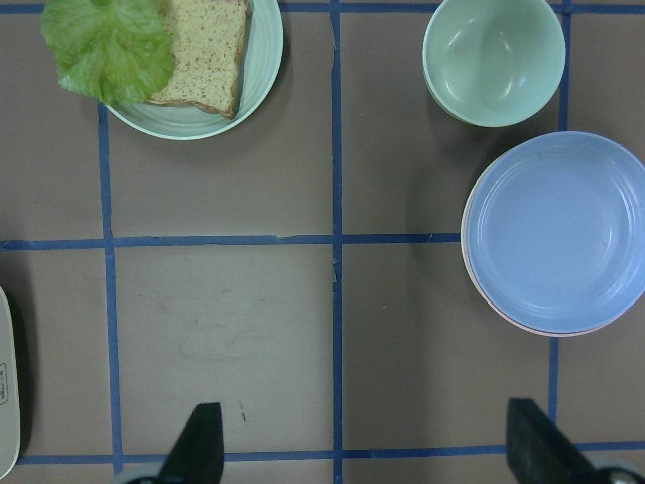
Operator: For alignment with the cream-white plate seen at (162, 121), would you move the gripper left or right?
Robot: left
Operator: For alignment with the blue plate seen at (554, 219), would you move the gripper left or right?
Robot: right
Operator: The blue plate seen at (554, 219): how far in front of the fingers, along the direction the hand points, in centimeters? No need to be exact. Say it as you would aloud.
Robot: thirty-five centimetres
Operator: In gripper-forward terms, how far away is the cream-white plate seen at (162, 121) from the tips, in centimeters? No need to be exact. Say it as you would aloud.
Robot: thirty-four centimetres
